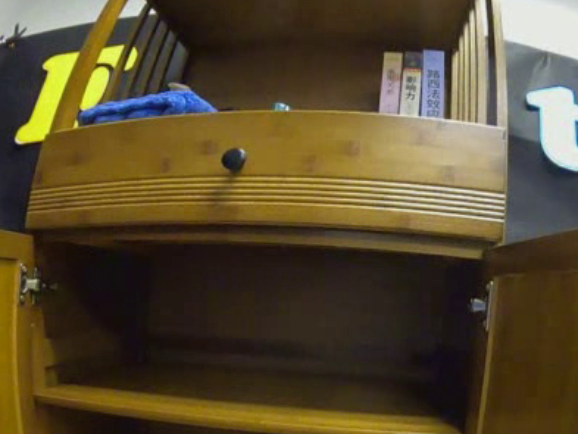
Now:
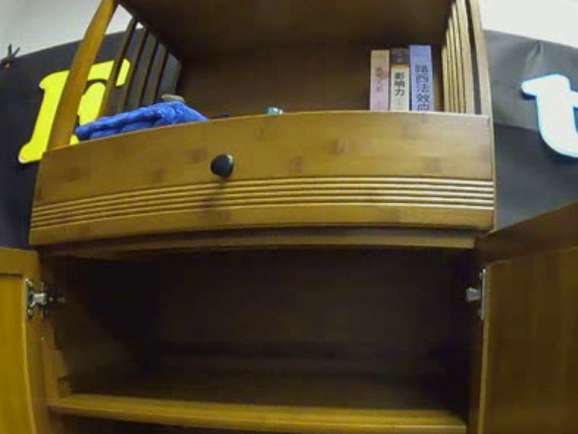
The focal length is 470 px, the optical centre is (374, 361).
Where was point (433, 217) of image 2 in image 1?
[443, 225]
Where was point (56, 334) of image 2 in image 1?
[46, 322]
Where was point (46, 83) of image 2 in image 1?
[50, 64]
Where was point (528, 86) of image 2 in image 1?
[533, 97]
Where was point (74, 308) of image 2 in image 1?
[65, 295]
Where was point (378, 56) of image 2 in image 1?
[391, 58]
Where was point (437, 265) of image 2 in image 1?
[434, 272]
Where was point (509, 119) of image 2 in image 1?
[516, 130]
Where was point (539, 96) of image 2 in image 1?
[542, 107]
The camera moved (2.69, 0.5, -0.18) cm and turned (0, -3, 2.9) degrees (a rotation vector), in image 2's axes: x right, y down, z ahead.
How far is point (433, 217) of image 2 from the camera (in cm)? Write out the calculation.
Same point in image 1: (443, 225)
Lens distortion: too large to triangulate
Depth by eye ≈ 45.4 cm
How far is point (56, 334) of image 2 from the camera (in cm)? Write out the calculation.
Same point in image 1: (46, 322)
Lens distortion: too large to triangulate
Depth by eye ≈ 53.3 cm
